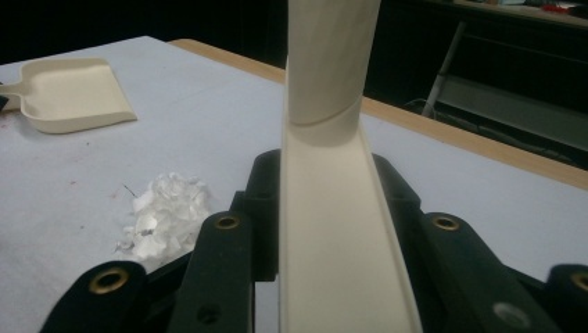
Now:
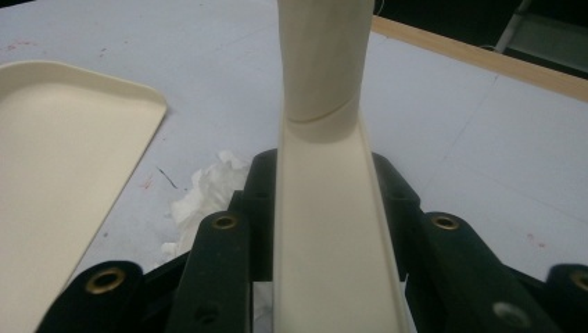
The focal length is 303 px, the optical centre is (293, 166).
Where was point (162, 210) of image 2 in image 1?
[125, 211]
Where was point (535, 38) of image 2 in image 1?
[457, 94]
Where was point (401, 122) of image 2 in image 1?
hidden
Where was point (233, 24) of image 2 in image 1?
[189, 82]
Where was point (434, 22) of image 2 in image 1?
[377, 80]
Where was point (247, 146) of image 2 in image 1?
[191, 169]
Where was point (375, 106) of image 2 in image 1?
hidden
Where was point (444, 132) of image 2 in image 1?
hidden
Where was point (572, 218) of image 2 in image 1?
hidden
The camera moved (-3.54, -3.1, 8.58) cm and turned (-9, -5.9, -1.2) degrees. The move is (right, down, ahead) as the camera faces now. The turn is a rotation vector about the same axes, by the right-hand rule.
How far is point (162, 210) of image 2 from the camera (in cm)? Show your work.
In image 1: (125, 211)
Lens distortion: small
With the camera's turn undone = (125, 211) rotated by (9, 5.9, 1.2) degrees = (165, 159)
Parallax in y = 159 − 210 = -51 px
Pixels from centre = 159 − 166 = -7 px
Depth = (focal length × move down − pixels from centre × move ahead) ÷ parallax = (303 × (-3.1) − (-7) × 8.58) ÷ (-51) = (-939.3 − (-60.06)) ÷ (-51) = -879.24 ÷ (-51) = 17.2 cm
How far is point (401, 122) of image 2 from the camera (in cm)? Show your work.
In image 1: hidden, so can't triangulate
Estimated depth ≈ 23.8 cm
